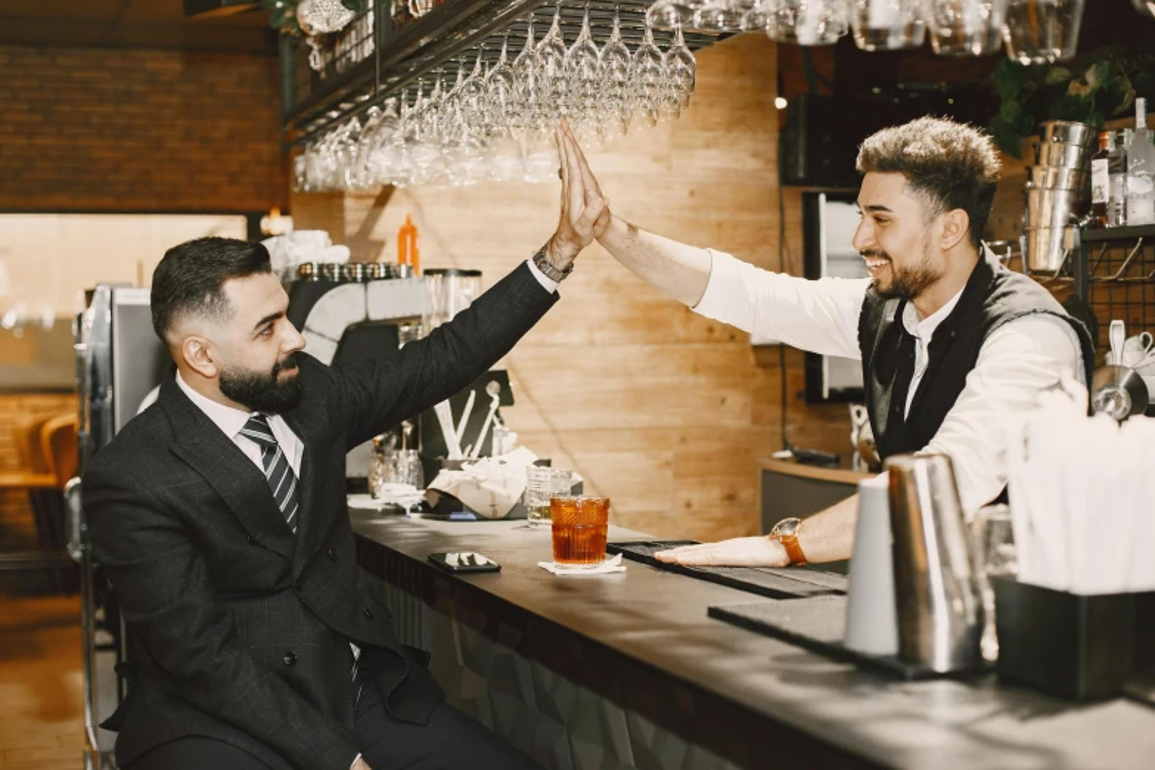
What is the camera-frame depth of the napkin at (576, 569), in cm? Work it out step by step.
Edges: (538, 566), (622, 558)
Physical size parallel to the image plane ≈ 16.0 cm
Size in pixels = √((622 - 538)² + (566 - 558)²) = 84 px
Focal length ≈ 1280 px
Distance from the camera = focal length × physical size / size in pixels = 1280 × 16.0 / 84 = 243.8 cm
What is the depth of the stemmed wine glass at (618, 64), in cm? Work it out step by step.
Edges: (616, 10), (615, 134)
Physical size parallel to the image plane ≈ 27.4 cm
Size in pixels = √((616 - 615)² + (134 - 10)²) = 124 px
Distance from the camera = focal length × physical size / size in pixels = 1280 × 27.4 / 124 = 282.8 cm
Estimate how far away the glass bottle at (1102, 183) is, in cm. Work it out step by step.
Edges: (1106, 130), (1094, 224)
Physical size parallel to the image plane ≈ 28.6 cm
Size in pixels = √((1106 - 1094)² + (224 - 130)²) = 95 px
Distance from the camera = focal length × physical size / size in pixels = 1280 × 28.6 / 95 = 385.3 cm
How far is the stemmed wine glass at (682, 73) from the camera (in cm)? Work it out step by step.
Edges: (680, 29), (680, 107)
Physical size parallel to the image plane ≈ 16.8 cm
Size in pixels = 107 - 29 = 78 px
Distance from the camera = focal length × physical size / size in pixels = 1280 × 16.8 / 78 = 275.7 cm
